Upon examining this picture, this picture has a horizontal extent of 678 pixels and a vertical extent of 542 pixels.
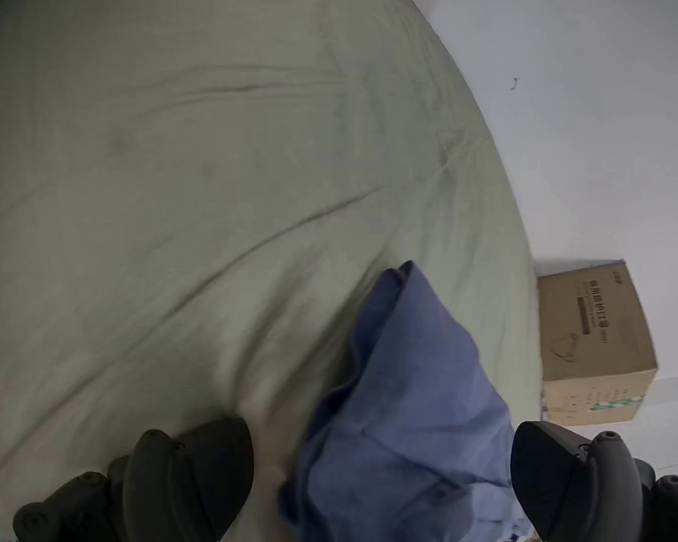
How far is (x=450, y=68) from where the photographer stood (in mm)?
582

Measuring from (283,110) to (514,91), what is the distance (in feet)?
3.323

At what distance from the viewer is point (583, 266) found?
0.979 meters

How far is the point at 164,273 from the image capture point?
78mm

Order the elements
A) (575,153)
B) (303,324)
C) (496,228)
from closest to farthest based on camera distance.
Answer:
(303,324) → (496,228) → (575,153)

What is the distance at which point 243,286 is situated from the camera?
9.8cm

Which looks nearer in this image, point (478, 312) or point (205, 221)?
point (205, 221)

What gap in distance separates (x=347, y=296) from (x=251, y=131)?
91mm

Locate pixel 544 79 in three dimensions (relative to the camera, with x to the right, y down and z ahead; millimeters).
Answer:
(655, -692, 616)

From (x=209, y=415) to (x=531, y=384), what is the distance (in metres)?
0.758

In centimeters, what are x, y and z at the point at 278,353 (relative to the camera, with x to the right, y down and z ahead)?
(-2.4, 3.1, 10.2)

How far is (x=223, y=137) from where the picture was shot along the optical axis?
10.2cm

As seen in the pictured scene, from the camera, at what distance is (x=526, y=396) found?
0.494m

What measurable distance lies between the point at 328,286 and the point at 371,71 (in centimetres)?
21.5

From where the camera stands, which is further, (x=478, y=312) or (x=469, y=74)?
(x=469, y=74)

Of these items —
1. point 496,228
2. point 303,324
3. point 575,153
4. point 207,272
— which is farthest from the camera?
point 575,153

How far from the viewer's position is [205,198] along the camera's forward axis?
0.093 m

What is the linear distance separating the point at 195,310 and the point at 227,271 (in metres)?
0.018

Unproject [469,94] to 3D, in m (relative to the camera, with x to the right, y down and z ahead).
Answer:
(0.397, -0.595, 0.723)

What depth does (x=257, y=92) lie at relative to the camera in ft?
0.389

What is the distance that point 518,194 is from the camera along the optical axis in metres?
0.952

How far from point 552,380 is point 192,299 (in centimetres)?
112.1

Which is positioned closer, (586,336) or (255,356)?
(255,356)
